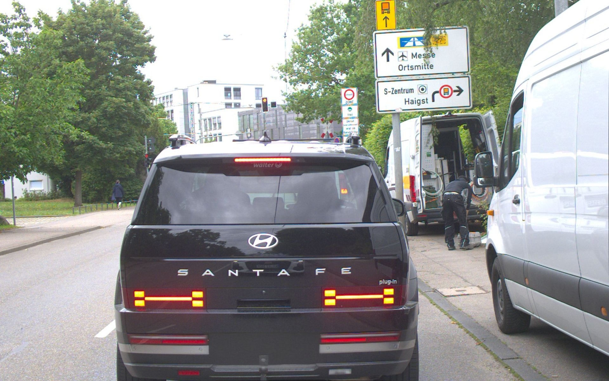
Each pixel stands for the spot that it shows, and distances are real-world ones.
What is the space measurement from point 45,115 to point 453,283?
79.5 ft

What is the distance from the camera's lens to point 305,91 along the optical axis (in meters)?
67.3

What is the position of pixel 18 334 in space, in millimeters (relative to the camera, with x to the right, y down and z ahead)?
(-2743, 1417, 10498)

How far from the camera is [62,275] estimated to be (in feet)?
57.5

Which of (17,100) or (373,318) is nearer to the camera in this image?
(373,318)

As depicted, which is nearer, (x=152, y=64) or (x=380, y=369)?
(x=380, y=369)

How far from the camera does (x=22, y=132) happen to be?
3394cm

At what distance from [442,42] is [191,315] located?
1757cm

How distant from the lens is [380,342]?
6.13m

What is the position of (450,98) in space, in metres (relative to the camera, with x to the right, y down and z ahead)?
(3.10, -1.84, 22.80)

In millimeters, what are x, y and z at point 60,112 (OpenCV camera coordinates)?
(-7936, -2422, 35680)

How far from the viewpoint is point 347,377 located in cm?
602

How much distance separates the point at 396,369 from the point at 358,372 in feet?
0.79

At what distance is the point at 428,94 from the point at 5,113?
14667 millimetres

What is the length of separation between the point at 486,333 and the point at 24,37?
1089 inches

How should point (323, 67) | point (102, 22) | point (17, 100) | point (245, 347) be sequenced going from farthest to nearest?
1. point (323, 67)
2. point (102, 22)
3. point (17, 100)
4. point (245, 347)

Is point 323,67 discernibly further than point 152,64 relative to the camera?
Yes

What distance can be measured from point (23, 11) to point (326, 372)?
1204 inches

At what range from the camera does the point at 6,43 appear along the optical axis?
32.4 m

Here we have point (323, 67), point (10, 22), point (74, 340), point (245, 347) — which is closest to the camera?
point (245, 347)

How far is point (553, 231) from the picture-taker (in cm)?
754

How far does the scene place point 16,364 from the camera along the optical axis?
28.6 ft

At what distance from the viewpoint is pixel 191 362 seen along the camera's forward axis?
19.8 ft
